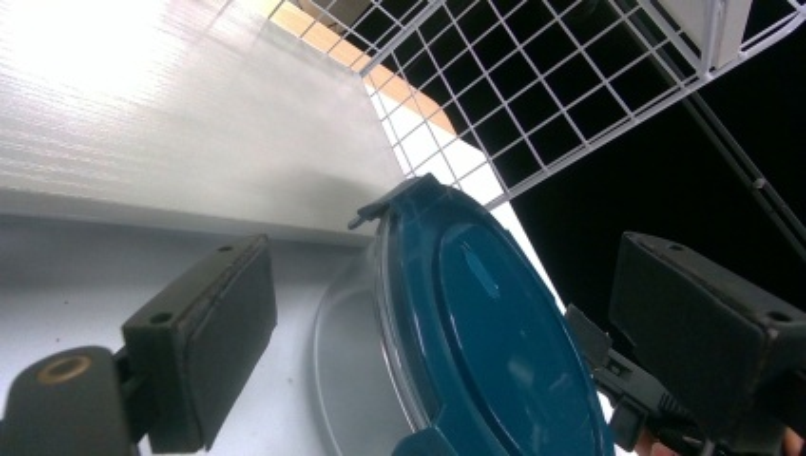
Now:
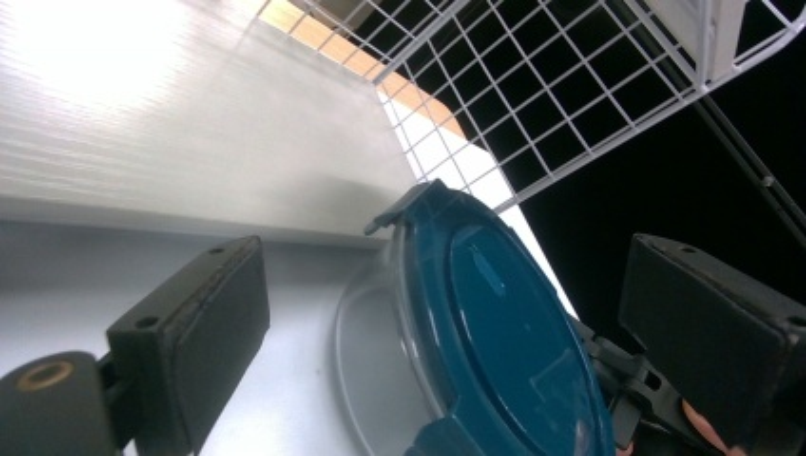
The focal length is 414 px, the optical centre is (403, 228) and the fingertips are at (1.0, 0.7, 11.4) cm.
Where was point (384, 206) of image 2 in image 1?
[369, 201]
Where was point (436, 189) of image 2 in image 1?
[426, 184]
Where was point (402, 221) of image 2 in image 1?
[387, 216]
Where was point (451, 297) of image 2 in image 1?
[439, 300]
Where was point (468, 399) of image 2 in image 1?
[454, 408]
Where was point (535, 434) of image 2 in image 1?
[526, 448]
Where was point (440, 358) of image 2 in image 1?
[424, 365]
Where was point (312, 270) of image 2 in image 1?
[291, 270]
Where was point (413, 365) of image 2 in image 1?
[395, 375]
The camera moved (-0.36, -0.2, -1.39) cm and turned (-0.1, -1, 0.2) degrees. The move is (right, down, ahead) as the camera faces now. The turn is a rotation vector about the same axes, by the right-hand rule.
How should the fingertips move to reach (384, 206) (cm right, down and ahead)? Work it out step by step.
In image 1: (369, 201)
Lens distortion: small
With the camera's turn undone = (369, 201) rotated by (0.1, 1, -0.2) degrees = (376, 200)
Shift in x = 376 - 384 = -8 px, too small to triangulate
Estimated depth ≈ 25.6 cm
Right of the camera = (x - centre x) * depth / focal length = (384 - 403) * 25.6 / 414 = -1.2 cm
Down from the camera = (y - centre y) * depth / focal length = (206 - 228) * 25.6 / 414 = -1.4 cm
From the fingertips = (right, down, depth) - fingertips = (-1.2, -1.4, 25.6) - (1.0, 0.7, 11.4) = (-2.2, -2.1, 14.2) cm
Would the fingertips close on that exact spot? no
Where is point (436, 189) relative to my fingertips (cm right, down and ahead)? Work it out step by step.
In image 1: (426, 184)
Lens distortion: small
With the camera's turn undone = (426, 184) rotated by (0.1, 1, -0.2) degrees = (433, 183)
Shift in y = 183 - 189 = -6 px, too small to triangulate
Estimated depth ≈ 18.6 cm
Right of the camera = (x - centre x) * depth / focal length = (436 - 403) * 18.6 / 414 = 1.5 cm
Down from the camera = (y - centre y) * depth / focal length = (189 - 228) * 18.6 / 414 = -1.8 cm
From the fingertips = (right, down, depth) - fingertips = (1.5, -1.8, 18.6) - (1.0, 0.7, 11.4) = (0.5, -2.5, 7.2) cm
Would the fingertips close on that exact spot? no
